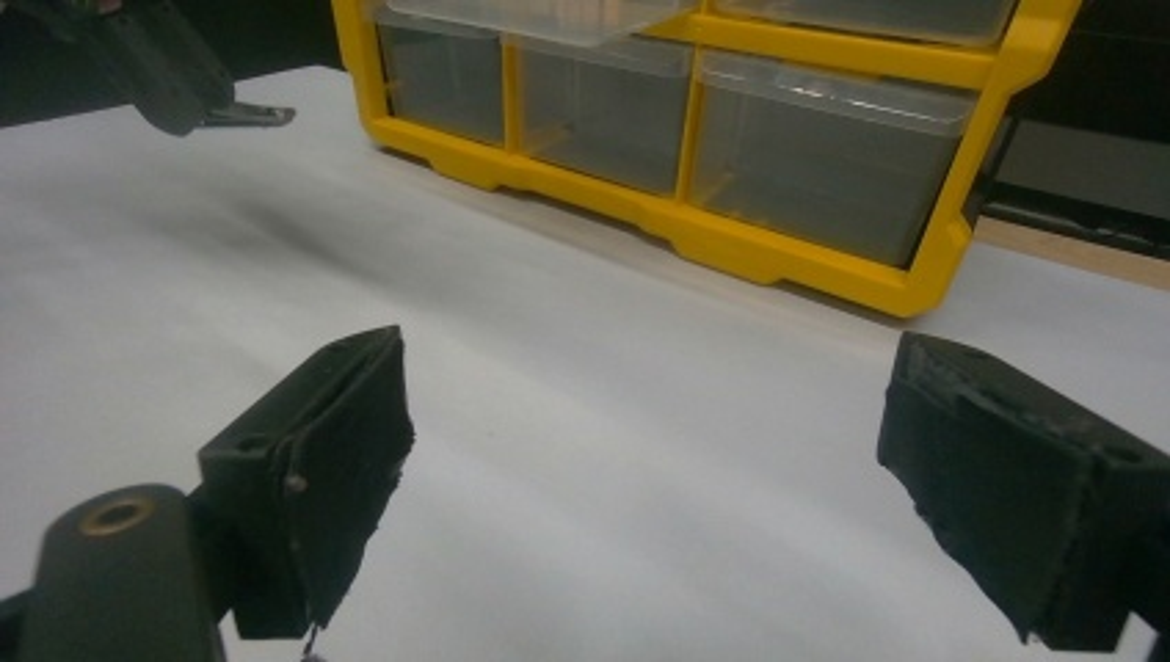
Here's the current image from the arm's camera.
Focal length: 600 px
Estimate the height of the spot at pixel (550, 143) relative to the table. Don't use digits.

Four centimetres.

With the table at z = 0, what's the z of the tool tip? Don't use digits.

Nine centimetres.

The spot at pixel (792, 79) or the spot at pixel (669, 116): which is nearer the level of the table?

The spot at pixel (669, 116).

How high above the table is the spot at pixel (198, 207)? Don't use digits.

Zero centimetres.

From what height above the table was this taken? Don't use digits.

Seventeen centimetres.

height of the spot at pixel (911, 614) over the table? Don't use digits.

Zero centimetres.

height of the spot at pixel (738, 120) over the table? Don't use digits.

Eight centimetres.

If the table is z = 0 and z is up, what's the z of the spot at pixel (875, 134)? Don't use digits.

Eight centimetres.

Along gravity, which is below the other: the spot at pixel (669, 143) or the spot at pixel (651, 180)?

The spot at pixel (651, 180).

